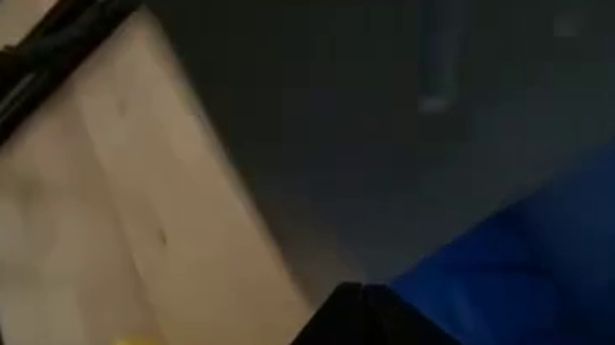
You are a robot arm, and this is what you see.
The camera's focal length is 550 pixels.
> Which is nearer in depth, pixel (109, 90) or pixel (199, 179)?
pixel (199, 179)
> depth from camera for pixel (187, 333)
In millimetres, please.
476
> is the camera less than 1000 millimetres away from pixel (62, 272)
yes
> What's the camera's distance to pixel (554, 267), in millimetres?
342
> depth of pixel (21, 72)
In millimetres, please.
601
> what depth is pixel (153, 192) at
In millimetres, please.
527
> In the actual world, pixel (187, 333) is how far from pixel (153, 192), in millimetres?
139
